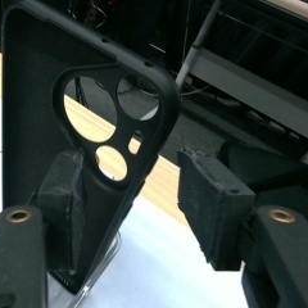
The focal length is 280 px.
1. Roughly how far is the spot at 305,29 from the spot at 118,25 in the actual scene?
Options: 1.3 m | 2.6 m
1.3 m
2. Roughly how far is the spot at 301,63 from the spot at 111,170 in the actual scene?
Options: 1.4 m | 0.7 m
1.4 m
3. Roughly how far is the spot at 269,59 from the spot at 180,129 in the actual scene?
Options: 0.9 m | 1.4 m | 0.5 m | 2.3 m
0.5 m
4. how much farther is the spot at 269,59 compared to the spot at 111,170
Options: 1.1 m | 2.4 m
1.1 m
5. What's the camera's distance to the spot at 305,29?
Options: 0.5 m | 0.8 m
0.8 m
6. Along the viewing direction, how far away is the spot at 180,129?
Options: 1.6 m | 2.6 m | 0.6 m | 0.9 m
1.6 m
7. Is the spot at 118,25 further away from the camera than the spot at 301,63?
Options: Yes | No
Yes
